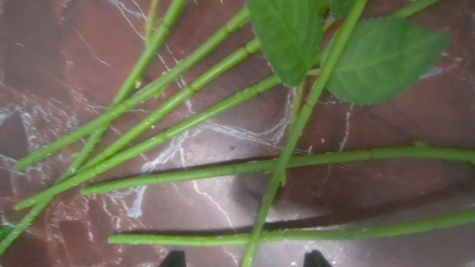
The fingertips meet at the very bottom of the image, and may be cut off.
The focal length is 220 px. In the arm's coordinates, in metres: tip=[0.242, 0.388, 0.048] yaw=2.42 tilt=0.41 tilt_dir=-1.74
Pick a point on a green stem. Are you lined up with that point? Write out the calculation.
Green stem: at (309, 235)
Going straight down, the gripper lands at: (257, 220)
Error right in the picture ≈ 0.029 m
Error up in the picture ≈ -0.004 m
Picture right, in the arm's axes = (cos(yaw), sin(yaw)) = (cos(2.42), sin(2.42)) = (-0.751, 0.661)
Picture up, in the arm's axes = (-sin(yaw), cos(yaw)) = (-0.661, -0.751)
Move = error right × picture right + error up × picture up = 0.029 × (-0.751, 0.661) + (-0.004) × (-0.661, -0.751) = (-0.019, 0.022) m
New position = tip + move = (0.242, 0.388) + (-0.019, 0.022) = (0.223, 0.410) m
Distance to move = √((-0.019)² + 0.022²) = 0.029 m
Lined up (within 0.02 m)? 0.029 ≥ 0.02, so no
